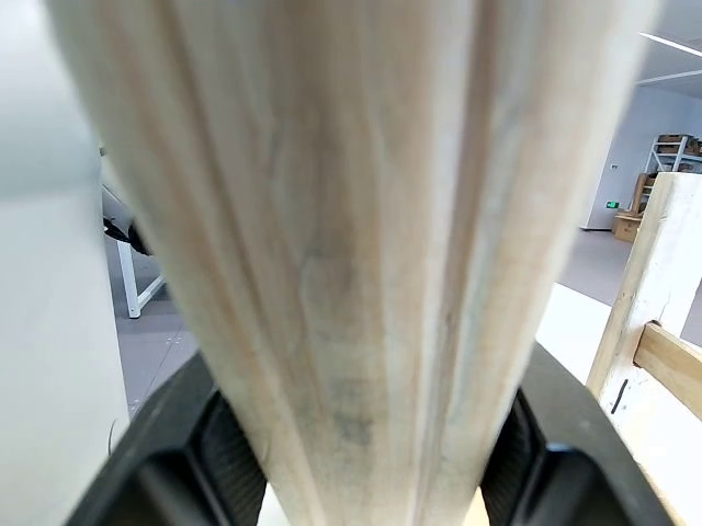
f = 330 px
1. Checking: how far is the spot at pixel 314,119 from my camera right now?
about 3.6 cm
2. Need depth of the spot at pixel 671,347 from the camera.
about 19.9 cm
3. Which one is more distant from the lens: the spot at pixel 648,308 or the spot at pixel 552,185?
the spot at pixel 648,308
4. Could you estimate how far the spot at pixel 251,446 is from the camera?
about 6.3 cm
